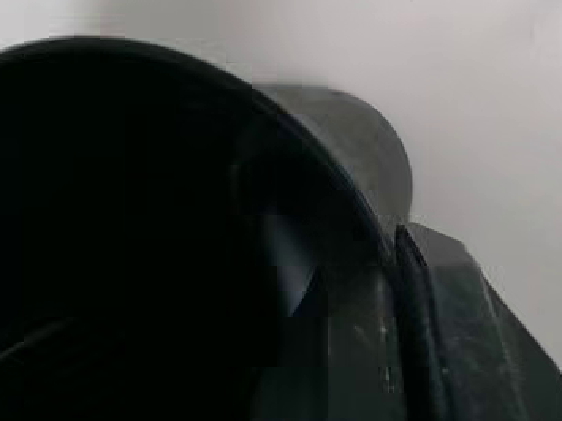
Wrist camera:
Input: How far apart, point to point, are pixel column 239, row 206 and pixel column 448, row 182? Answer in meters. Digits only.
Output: 0.07
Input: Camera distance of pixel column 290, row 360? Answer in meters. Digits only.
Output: 0.07
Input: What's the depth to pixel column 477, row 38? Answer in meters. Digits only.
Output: 0.18
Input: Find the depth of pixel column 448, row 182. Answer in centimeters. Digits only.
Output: 20
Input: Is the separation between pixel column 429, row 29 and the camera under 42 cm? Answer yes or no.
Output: yes
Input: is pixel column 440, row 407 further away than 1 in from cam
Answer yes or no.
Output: yes
